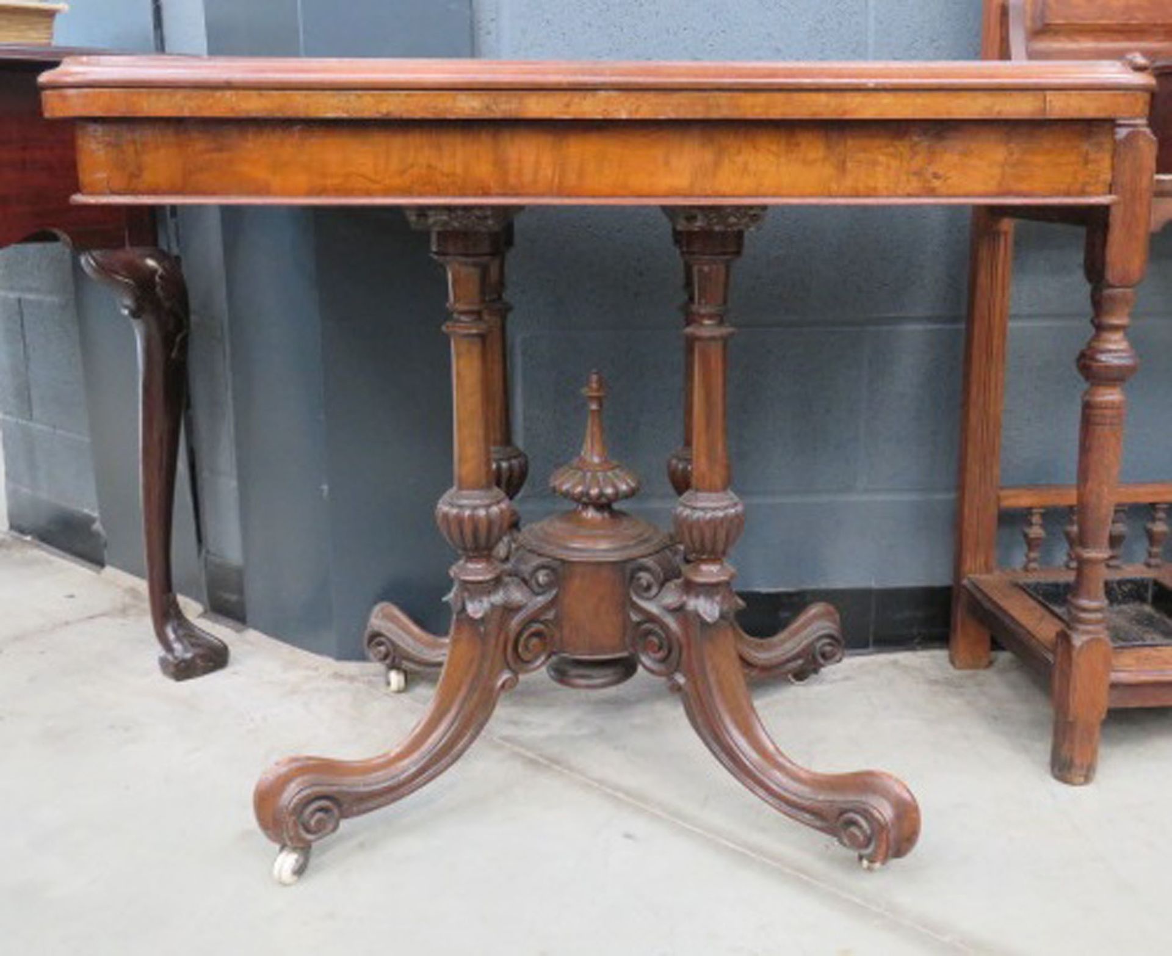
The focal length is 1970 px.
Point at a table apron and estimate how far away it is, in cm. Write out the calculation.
Position in the image: (591, 160)
Endpoints: (77, 154), (1111, 160)
Span in pixels = √((1111 − 77)² + (160 − 154)²) = 1034 px
Physical span ≈ 86.2 cm
Depth = focal length × physical span / span in pixels = 1970 × 86.2 / 1034 = 164.2 cm
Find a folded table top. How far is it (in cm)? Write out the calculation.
Position in the image: (599, 130)
Endpoints: (49, 114), (1132, 122)
Span in pixels = √((1132 − 49)² + (122 − 114)²) = 1083 px
Physical span ≈ 89.8 cm
Depth = focal length × physical span / span in pixels = 1970 × 89.8 / 1083 = 163.3 cm
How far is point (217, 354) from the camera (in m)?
2.35
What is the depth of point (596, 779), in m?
1.99
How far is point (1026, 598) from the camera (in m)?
2.17
